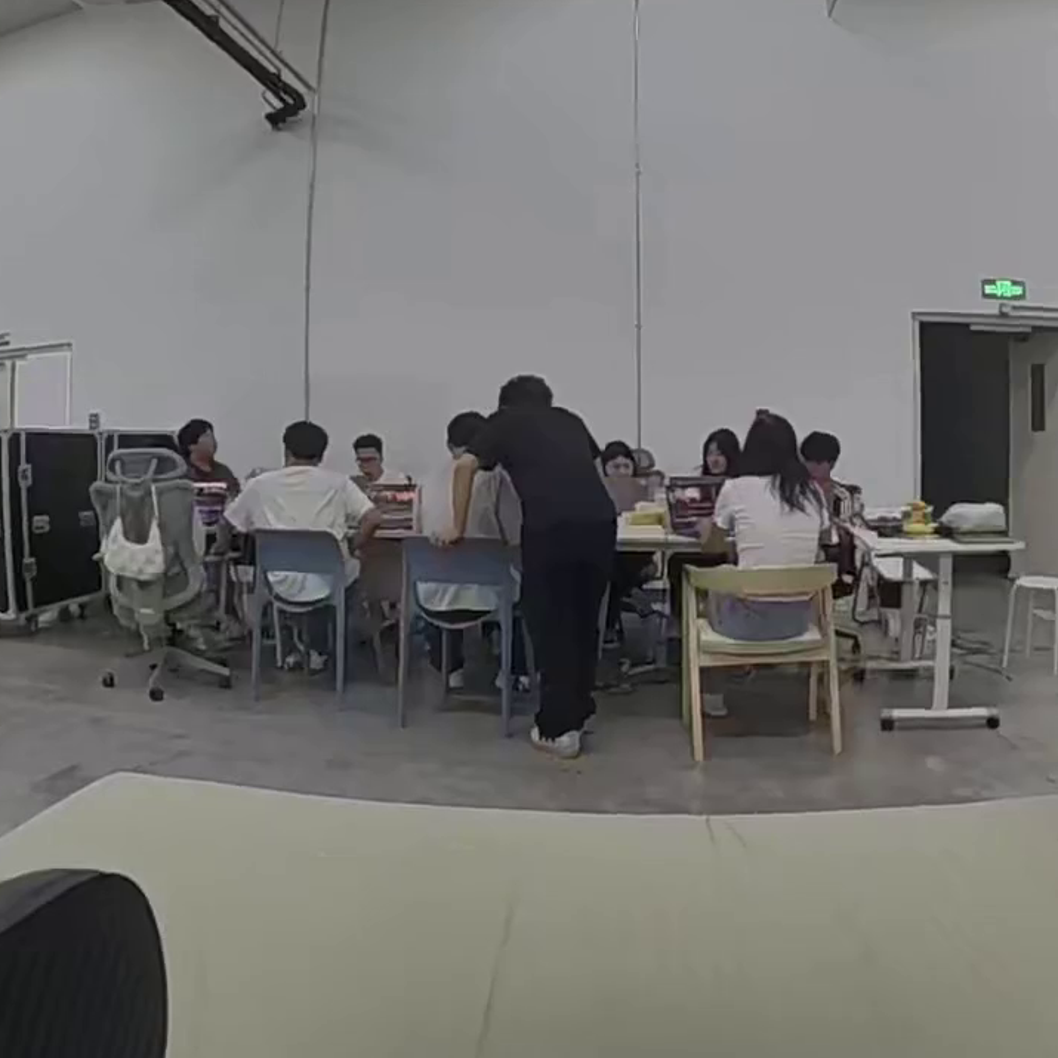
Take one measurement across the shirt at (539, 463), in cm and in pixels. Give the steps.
Real span ≈ 48.6 cm
Opposite edges: (524, 407), (558, 531)
Span in the image = √((558 − 524)² + (531 − 407)²) = 129 px
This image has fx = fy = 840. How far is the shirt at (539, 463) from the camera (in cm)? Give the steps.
Distance from the camera = focal length × real span / span in the image = 840 × 48.6 / 129 = 316.5 cm
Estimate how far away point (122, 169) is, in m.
6.030
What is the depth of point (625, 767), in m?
2.872
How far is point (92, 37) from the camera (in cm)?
597.5
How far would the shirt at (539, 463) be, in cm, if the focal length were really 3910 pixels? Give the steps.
Distance from the camera = focal length × real span / span in the image = 3910 × 48.6 / 129 = 1473.1 cm
